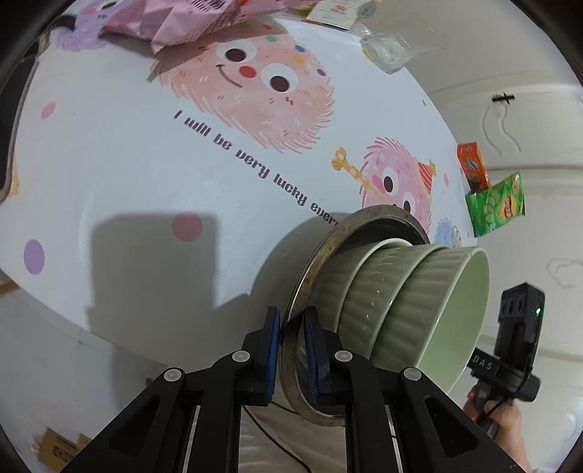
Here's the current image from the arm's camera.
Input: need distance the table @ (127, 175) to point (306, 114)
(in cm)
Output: 15.5 cm.
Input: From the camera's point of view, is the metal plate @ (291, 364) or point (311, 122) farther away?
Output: Point (311, 122).
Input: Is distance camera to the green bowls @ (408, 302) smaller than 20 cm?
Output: Yes.
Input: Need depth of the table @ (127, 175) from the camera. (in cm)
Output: 11.0 cm.
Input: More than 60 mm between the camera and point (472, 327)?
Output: Yes.
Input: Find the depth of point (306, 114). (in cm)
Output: 17.4 cm.
